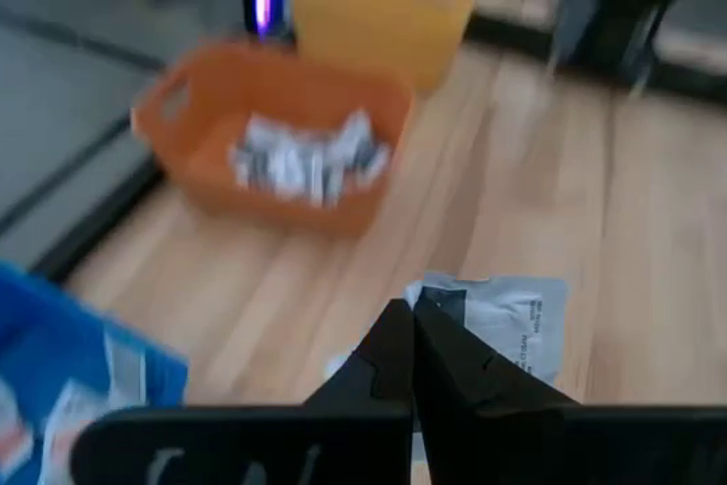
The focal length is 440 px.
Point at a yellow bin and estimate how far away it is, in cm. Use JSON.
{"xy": [399, 35], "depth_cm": 45.5}
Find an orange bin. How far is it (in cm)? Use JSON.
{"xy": [237, 80], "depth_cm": 41.4}
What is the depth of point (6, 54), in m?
1.867
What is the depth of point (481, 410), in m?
0.058
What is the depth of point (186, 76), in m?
0.377
